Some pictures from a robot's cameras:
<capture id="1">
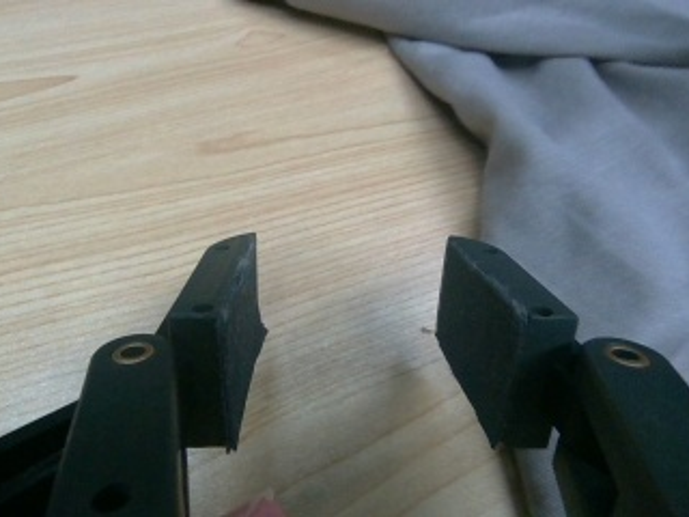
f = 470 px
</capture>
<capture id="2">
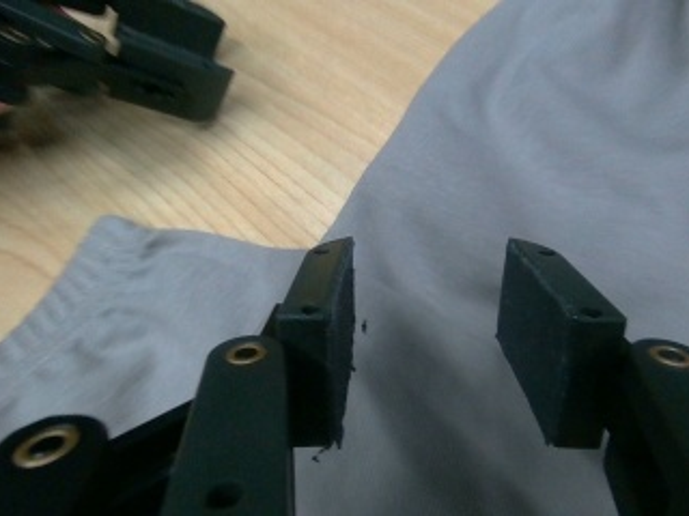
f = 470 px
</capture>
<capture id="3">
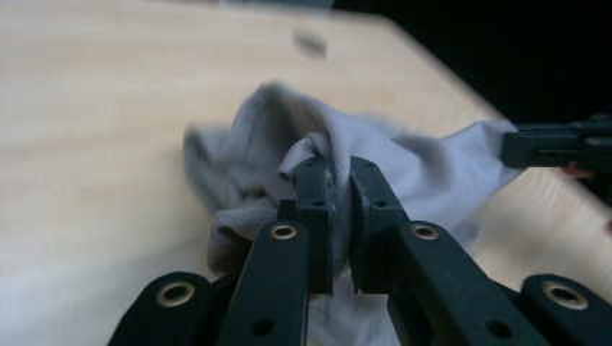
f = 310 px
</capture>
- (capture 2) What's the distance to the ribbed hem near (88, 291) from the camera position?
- 16.3 cm.
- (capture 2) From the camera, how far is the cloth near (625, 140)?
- 15.9 cm.
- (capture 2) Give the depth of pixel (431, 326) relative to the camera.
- 13.4 cm.
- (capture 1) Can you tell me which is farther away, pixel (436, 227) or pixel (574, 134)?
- Pixel (574, 134).
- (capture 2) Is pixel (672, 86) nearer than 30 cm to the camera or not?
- Yes.
